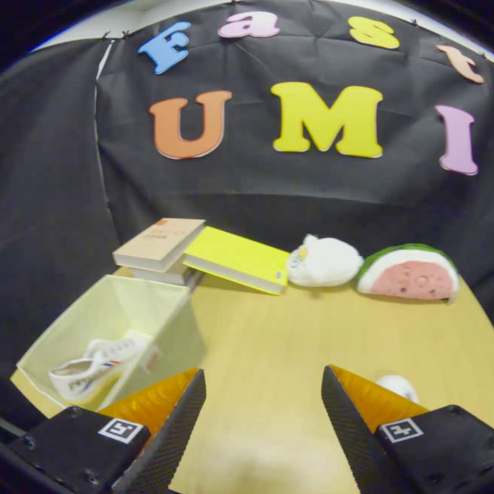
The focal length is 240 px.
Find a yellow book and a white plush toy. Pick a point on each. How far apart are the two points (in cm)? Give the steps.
Yellow book: pixel (239, 260), depth ≈ 59.3 cm
White plush toy: pixel (323, 260), depth ≈ 57.2 cm
Difference in the image plane ≈ 20.6 cm
Depth difference = 59.3 − 57.2 = 2.1 cm
Distance = √(difference in the image plane² + depth difference²) = √(20.6² + 2.1²) = 20.7 cm
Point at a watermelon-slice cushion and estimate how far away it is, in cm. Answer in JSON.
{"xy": [408, 273], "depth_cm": 50.9}
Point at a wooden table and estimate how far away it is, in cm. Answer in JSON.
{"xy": [303, 350], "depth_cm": 43.7}
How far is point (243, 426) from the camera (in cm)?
28.8
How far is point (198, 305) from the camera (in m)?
0.57
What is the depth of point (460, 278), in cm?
64.6
